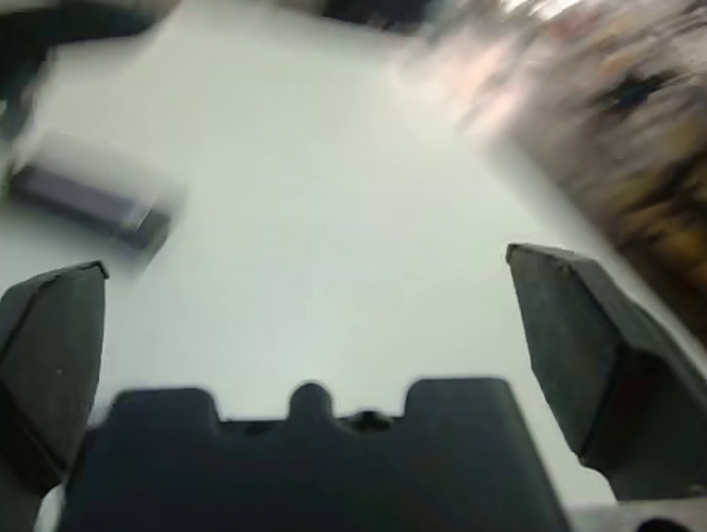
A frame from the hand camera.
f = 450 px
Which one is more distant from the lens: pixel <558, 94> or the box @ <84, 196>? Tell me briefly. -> The more distant is pixel <558, 94>.
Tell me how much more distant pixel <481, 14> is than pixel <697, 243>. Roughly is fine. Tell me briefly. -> By about 4 ft.
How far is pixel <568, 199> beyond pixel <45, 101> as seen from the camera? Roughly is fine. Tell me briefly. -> 8 ft behind.
